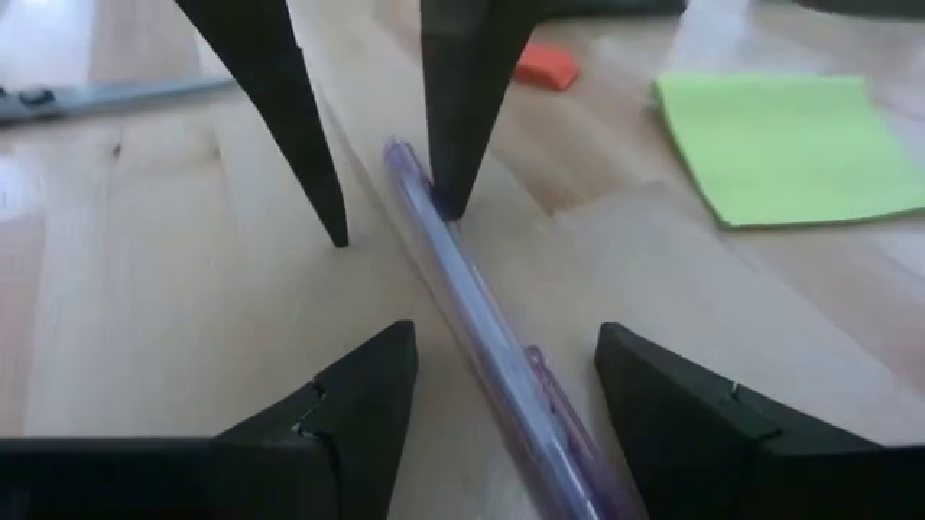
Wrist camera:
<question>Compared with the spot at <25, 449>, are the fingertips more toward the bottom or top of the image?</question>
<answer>The fingertips are closer to the top edge than the spot at <25, 449>.</answer>
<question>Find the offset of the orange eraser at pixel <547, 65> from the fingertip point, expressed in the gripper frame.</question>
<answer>From the current fingertip position, the orange eraser at pixel <547, 65> is reached by moving 2.5 centimeters to the right, 6.5 centimeters up and 12.5 centimeters forward.</answer>
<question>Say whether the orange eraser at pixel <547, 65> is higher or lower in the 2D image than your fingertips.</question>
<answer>The orange eraser at pixel <547, 65> is higher in the 2D image.</answer>
